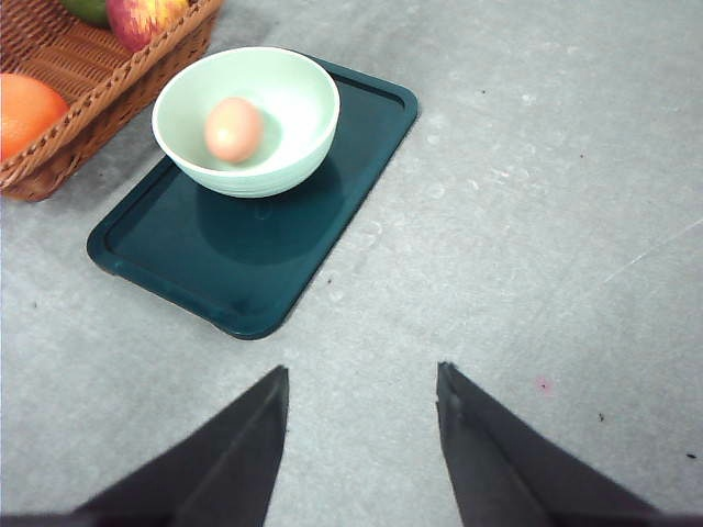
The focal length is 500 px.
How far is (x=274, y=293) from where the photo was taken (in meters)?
0.35

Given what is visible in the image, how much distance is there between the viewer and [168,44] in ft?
1.33

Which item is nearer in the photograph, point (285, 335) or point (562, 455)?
point (562, 455)

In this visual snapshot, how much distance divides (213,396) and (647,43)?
51.6 cm

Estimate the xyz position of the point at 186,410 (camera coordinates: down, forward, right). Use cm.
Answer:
(9.2, 31.1, -10.9)

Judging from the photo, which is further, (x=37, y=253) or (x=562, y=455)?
(x=37, y=253)

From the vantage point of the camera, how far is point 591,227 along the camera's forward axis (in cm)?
38.1

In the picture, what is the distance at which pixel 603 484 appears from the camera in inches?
2.88

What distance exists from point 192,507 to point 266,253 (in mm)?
303

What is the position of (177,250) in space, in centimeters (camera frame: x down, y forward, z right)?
(-0.8, 36.7, -13.5)

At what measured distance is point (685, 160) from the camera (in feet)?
1.36

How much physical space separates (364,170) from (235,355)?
177 millimetres

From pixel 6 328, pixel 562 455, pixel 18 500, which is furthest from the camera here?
pixel 6 328

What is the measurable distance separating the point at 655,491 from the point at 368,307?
0.661ft

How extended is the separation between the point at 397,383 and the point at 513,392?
7.4 cm

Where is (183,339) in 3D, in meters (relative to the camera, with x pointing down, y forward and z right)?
(0.052, 0.335, -0.119)

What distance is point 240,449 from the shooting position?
0.09 meters

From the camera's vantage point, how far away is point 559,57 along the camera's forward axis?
483 mm

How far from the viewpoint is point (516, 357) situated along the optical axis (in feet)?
1.08

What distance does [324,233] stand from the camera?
1.229 ft

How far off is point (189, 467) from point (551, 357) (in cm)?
29.4

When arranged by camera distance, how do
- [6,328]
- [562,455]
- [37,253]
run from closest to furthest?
[562,455]
[6,328]
[37,253]

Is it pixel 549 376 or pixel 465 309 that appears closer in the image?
pixel 549 376
